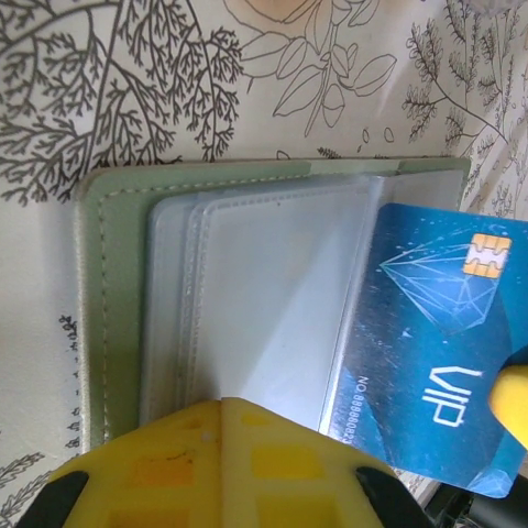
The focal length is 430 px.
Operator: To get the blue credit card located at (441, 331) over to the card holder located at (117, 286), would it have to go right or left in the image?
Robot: left
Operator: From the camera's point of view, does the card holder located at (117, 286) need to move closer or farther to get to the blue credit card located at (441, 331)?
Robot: farther
